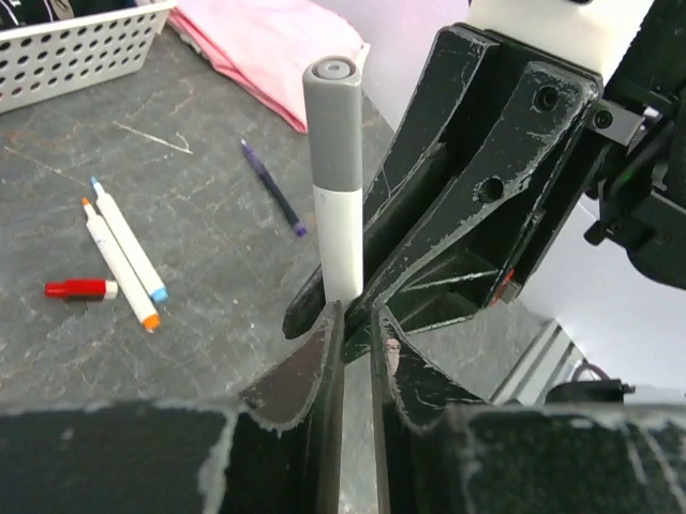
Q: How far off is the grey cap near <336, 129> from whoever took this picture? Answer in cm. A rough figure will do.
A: Maybe 10 centimeters.
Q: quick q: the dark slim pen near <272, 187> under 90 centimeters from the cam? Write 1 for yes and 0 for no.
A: 1
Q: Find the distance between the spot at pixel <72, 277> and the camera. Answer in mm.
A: The camera is 323 millimeters from the spot at pixel <72, 277>.
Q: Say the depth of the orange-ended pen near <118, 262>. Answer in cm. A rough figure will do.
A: 34 centimeters from the camera.
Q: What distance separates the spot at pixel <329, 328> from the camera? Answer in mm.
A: 119 millimeters, roughly.
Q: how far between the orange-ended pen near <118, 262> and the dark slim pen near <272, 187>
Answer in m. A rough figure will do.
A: Approximately 0.18 meters.
